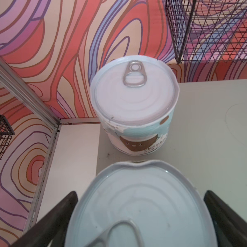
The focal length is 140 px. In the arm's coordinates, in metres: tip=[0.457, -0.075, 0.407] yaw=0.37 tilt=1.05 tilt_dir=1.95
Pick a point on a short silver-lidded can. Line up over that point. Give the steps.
Short silver-lidded can: pixel (138, 211)
Spot straight below the gripper: (139, 201)
Gap right in the image ≈ 0.000 m
Gap up in the image ≈ -0.006 m
Image right, in the arm's axes = (cos(yaw), sin(yaw)) = (cos(0.37), sin(0.37)) = (0.932, 0.362)
Image up, in the arm's axes = (-sin(yaw), cos(yaw)) = (-0.362, 0.932)
Move = gap right × image right + gap up × image up = 0.000 × (0.932, 0.362) + (-0.006) × (-0.362, 0.932) = (0.002, -0.006) m
Goal = tip + move = (0.457, -0.075) + (0.002, -0.006) = (0.459, -0.081) m
Distance to move = √(0.002² + (-0.006)²) = 0.006 m
Already lined up (within 0.02 m)? 0.006 < 0.02, so yes
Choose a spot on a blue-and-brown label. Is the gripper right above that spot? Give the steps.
Blue-and-brown label: pixel (139, 142)
Spot straight below the gripper: (139, 201)
Gap right in the image ≈ 0.000 m
Gap up in the image ≈ 0.044 m
Image right, in the arm's axes = (cos(yaw), sin(yaw)) = (cos(0.37), sin(0.37)) = (0.932, 0.362)
Image up, in the arm's axes = (-sin(yaw), cos(yaw)) = (-0.362, 0.932)
Move = gap right × image right + gap up × image up = 0.000 × (0.932, 0.362) + 0.044 × (-0.362, 0.932) = (-0.016, 0.041) m
Goal = tip + move = (0.457, -0.075) + (-0.016, 0.041) = (0.441, -0.034) m
Distance to move = √((-0.016)² + 0.041²) = 0.044 m
Lined up (within 0.02 m)? 0.044 ≥ 0.02, so no
